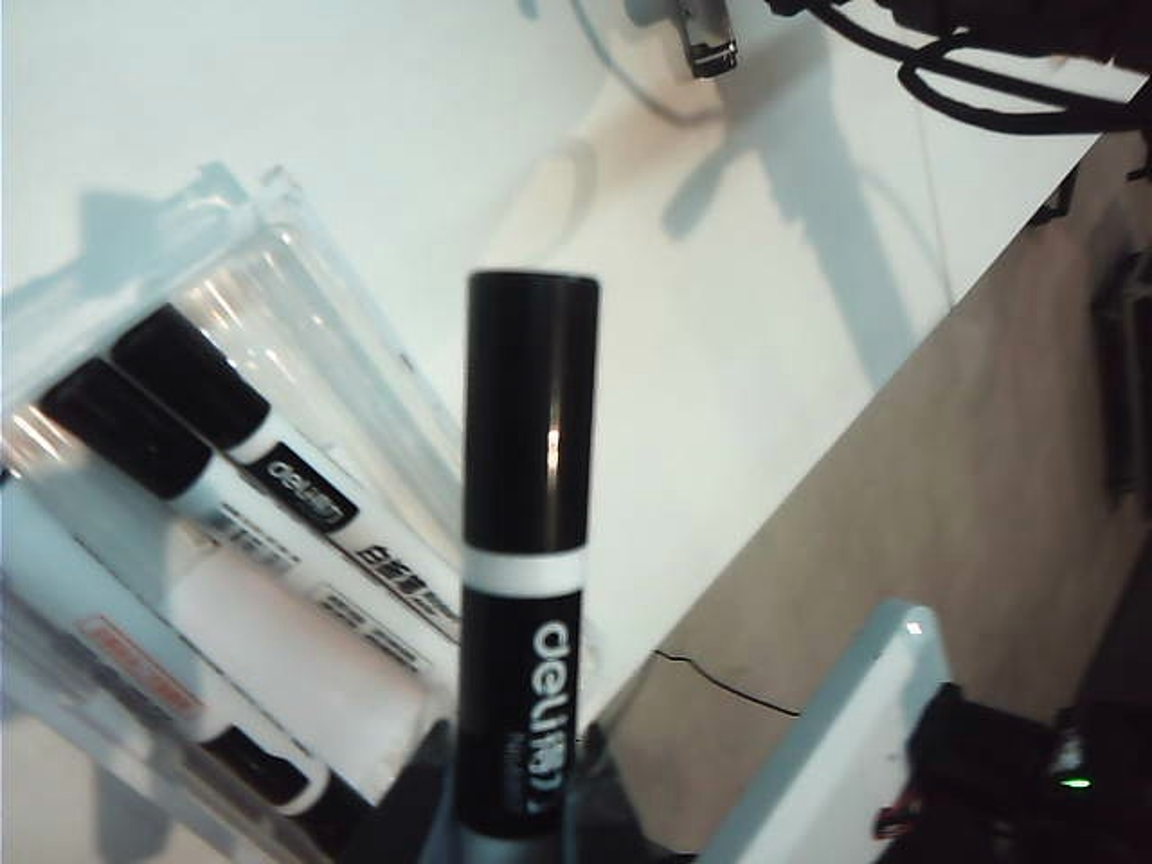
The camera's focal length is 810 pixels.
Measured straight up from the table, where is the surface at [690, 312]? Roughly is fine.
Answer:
0 mm
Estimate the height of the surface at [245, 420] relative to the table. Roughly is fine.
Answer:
19 mm
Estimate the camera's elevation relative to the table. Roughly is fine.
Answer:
200 mm
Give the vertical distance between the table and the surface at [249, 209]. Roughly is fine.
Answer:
0 mm
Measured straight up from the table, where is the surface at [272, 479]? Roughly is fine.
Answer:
18 mm
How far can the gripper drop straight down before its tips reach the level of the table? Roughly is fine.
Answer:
130 mm
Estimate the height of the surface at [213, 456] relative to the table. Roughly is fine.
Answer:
17 mm
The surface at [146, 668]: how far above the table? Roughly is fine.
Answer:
16 mm
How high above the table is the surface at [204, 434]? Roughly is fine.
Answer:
16 mm
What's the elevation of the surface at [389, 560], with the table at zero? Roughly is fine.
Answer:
17 mm
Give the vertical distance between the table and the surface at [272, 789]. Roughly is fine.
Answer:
16 mm
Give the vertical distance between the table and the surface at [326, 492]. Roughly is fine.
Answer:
18 mm
